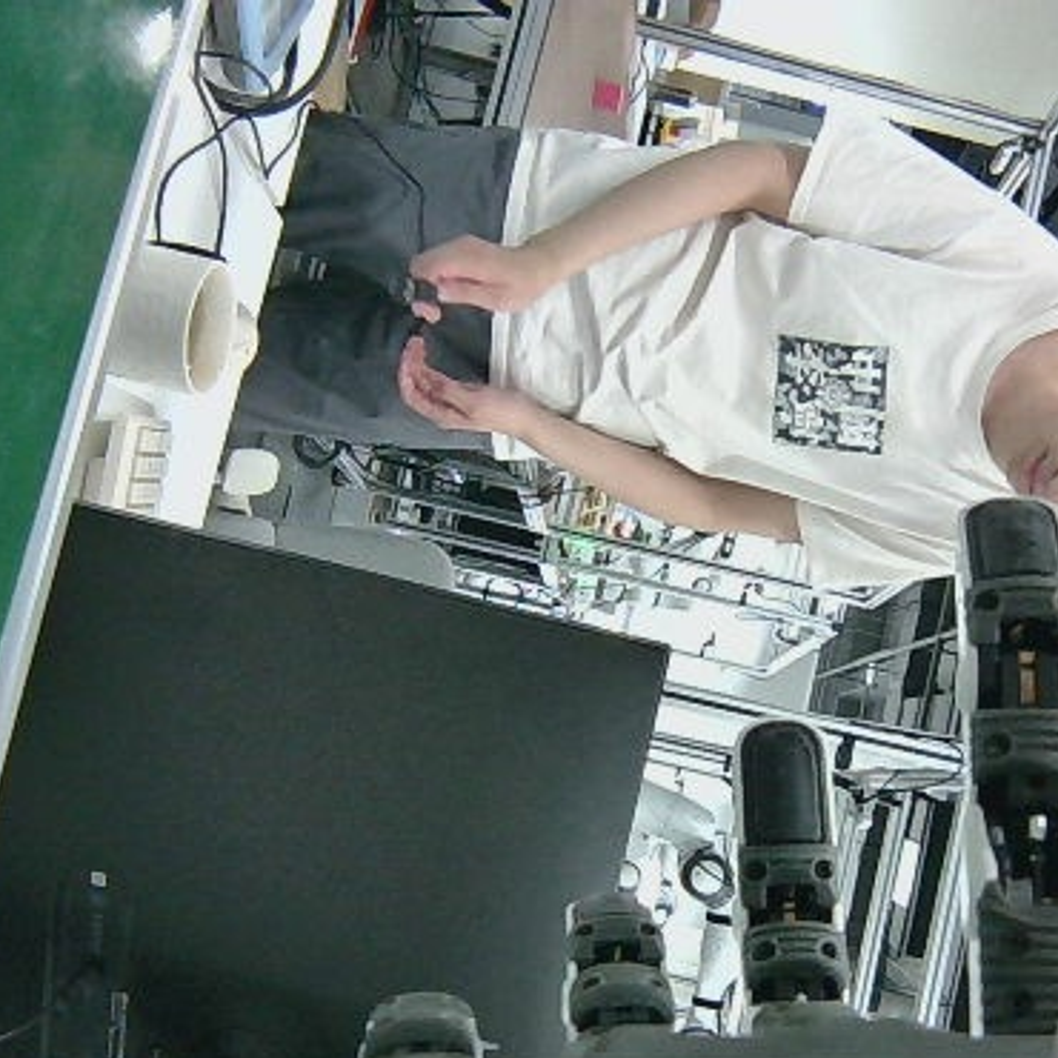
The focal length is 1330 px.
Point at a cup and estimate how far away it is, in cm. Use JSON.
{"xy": [178, 330], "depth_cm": 80.3}
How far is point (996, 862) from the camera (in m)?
0.20
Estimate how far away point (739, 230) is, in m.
1.54
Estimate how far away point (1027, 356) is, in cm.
152.1
